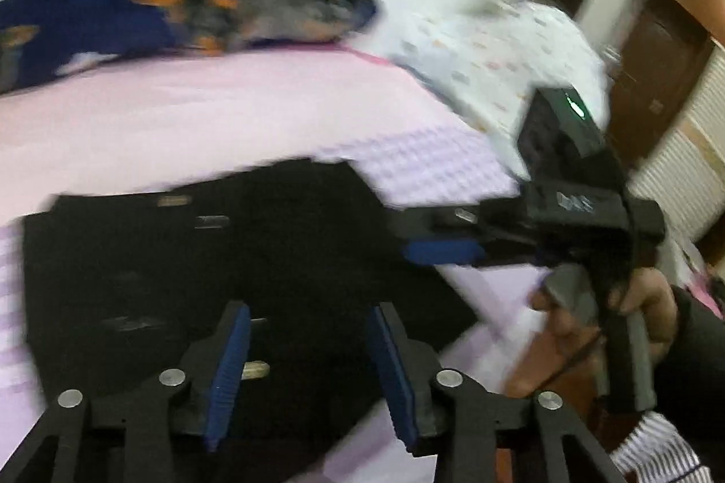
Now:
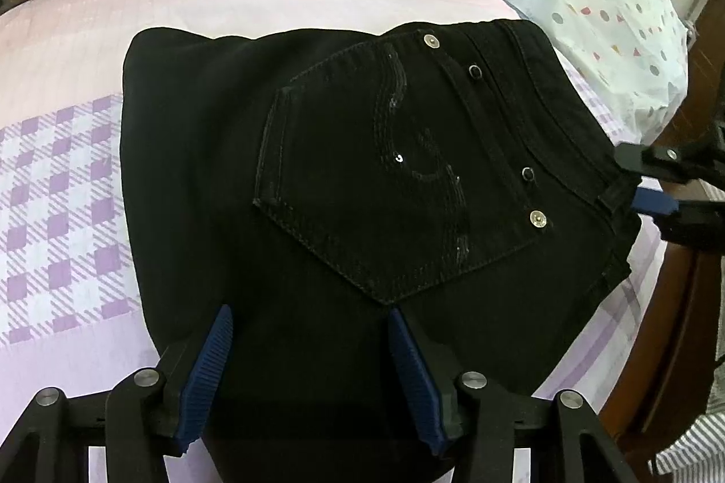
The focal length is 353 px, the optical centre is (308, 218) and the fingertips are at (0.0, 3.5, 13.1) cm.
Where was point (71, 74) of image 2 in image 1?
[30, 186]
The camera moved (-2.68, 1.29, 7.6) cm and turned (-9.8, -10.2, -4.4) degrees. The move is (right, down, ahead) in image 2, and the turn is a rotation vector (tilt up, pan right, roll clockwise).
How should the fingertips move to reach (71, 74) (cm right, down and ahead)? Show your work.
Match in image 1: (30, 186)
Lens distortion: too large to triangulate
Estimated depth: about 19.0 cm
Right of the camera: about -16.5 cm
Down from the camera: about -10.0 cm
Offset = (right, down, depth) - fingertips = (-16.5, -10.0, 19.0) - (0.0, 3.5, 13.1) = (-16.5, -13.5, 5.9) cm
Would closing now pinch that exact spot? no
